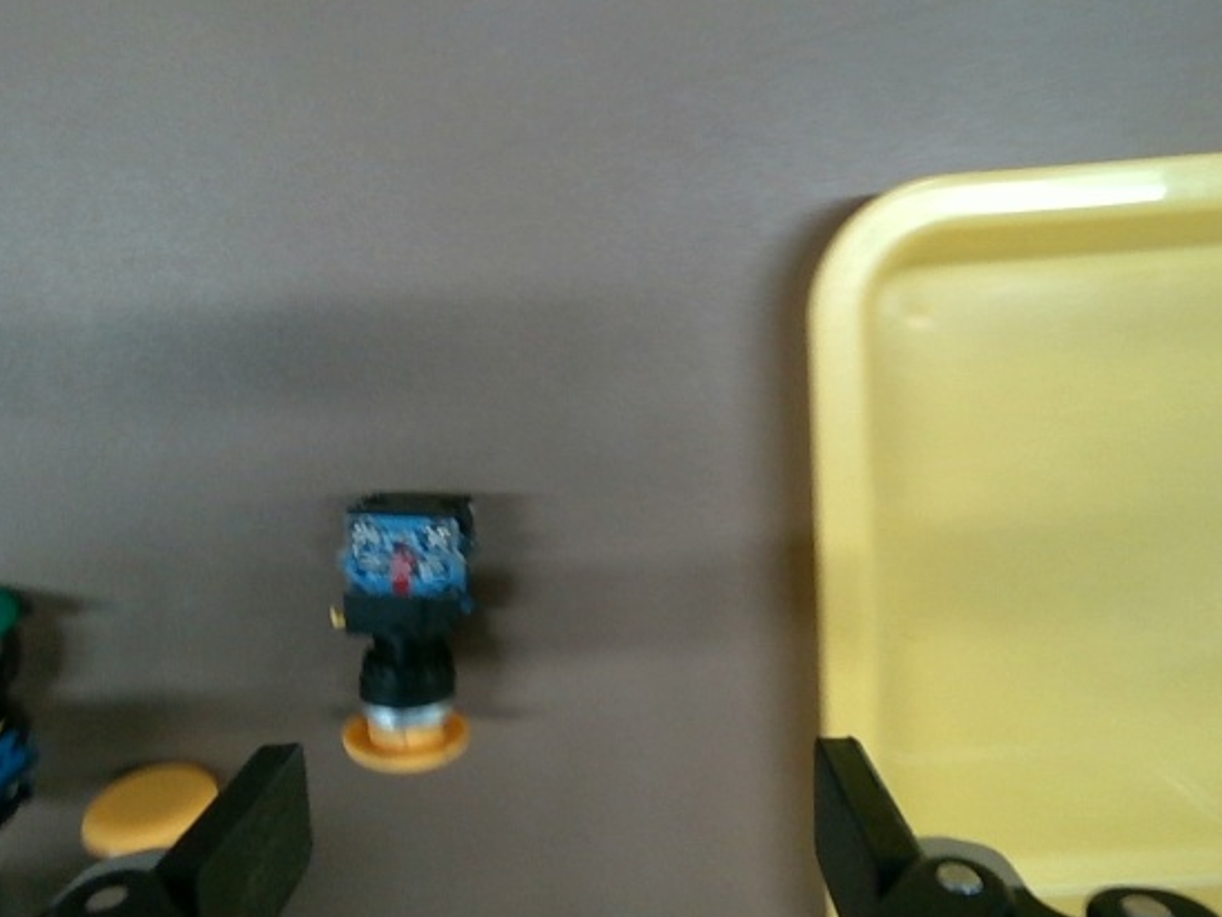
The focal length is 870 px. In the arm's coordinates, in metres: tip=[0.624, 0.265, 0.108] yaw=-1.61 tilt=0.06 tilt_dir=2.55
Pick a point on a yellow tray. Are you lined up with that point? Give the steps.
Yellow tray: at (1071, 360)
Spot straight below the gripper: (593, 566)
Gap right in the picture ≈ 0.149 m
Gap up in the picture ≈ 0.065 m
Picture right, in the arm's axes = (cos(yaw), sin(yaw)) = (cos(-1.61), sin(-1.61)) = (-0.039, -0.999)
Picture up, in the arm's axes = (-sin(yaw), cos(yaw)) = (0.999, -0.039)
Move = gap right × picture right + gap up × picture up = 0.149 × (-0.039, -0.999) + 0.065 × (0.999, -0.039) = (0.059, -0.151) m
Target = tip + move = (0.624, 0.265) + (0.059, -0.151) = (0.683, 0.114) m
Distance to move = √(0.059² + (-0.151)²) = 0.162 m
Lined up (within 0.02 m)? 0.162 ≥ 0.02, so no
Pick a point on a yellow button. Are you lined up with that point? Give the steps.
Yellow button: at (154, 802)
Spot straight below the gripper: (593, 566)
Gap right in the picture ≈ -0.143 m
Gap up in the picture ≈ -0.074 m
Picture right, in the arm's axes = (cos(yaw), sin(yaw)) = (cos(-1.61), sin(-1.61)) = (-0.039, -0.999)
Picture up, in the arm's axes = (-sin(yaw), cos(yaw)) = (0.999, -0.039)
Move = gap right × picture right + gap up × picture up = -0.143 × (-0.039, -0.999) + (-0.074) × (0.999, -0.039) = (-0.068, 0.146) m
Target = tip + move = (0.624, 0.265) + (-0.068, 0.146) = (0.556, 0.411) m
Distance to move = √((-0.068)² + 0.146²) = 0.161 m
Lined up (within 0.02 m)? 0.161 ≥ 0.02, so no
